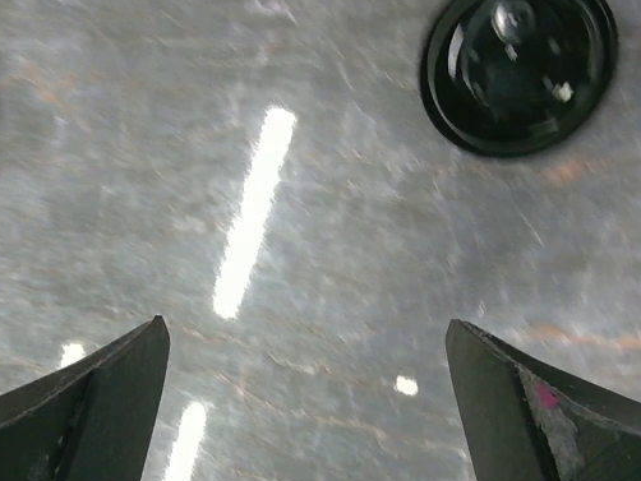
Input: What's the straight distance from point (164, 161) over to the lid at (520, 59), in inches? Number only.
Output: 9.4
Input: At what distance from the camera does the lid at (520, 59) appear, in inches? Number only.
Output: 10.1
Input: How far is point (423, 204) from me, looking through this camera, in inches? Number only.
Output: 12.5
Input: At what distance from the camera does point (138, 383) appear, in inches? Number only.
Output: 4.8
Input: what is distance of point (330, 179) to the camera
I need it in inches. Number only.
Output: 13.0
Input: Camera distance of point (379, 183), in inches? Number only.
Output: 12.6
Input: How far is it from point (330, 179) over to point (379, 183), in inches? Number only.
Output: 1.3
